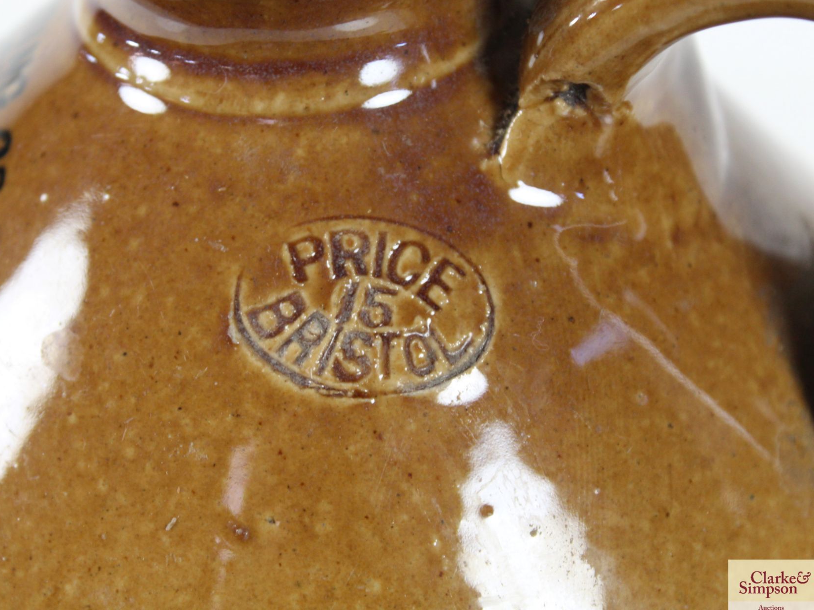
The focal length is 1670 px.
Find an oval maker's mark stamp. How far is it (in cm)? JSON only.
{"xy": [363, 309], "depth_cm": 17.8}
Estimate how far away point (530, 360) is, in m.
0.180
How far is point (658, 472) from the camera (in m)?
0.182
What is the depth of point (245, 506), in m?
0.176
